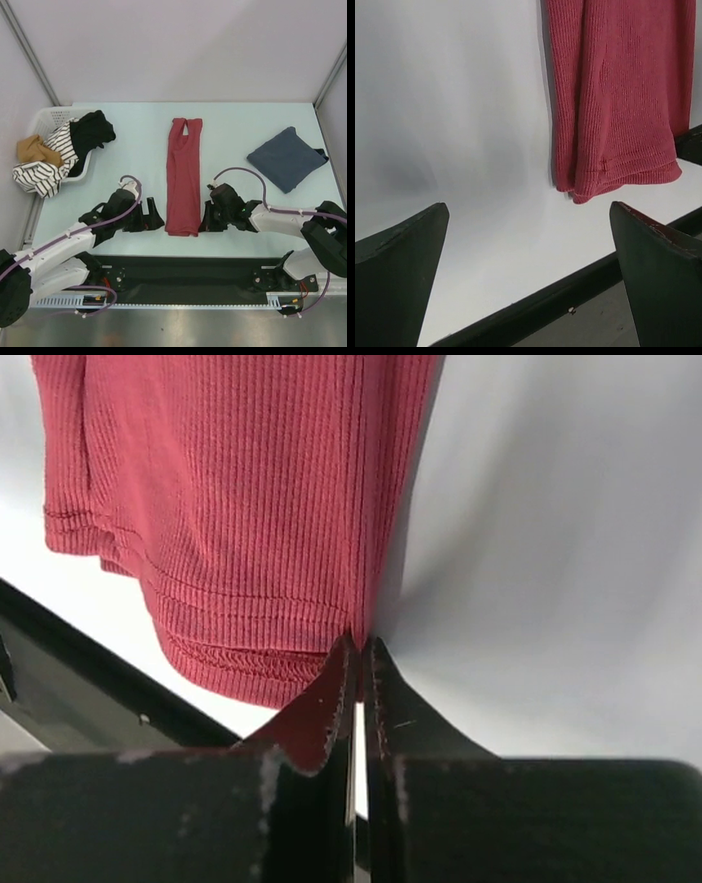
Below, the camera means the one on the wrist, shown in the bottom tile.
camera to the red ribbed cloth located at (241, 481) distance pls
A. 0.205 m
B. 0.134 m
B. 0.134 m

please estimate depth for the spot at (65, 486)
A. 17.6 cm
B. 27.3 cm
A. 17.6 cm

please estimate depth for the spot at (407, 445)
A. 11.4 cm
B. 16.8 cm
A. 11.4 cm

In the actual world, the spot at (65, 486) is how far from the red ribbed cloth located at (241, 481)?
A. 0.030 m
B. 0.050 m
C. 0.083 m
C. 0.083 m

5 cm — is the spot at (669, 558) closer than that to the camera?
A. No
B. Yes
A. No

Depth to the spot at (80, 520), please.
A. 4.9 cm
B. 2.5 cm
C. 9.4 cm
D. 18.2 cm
D. 18.2 cm

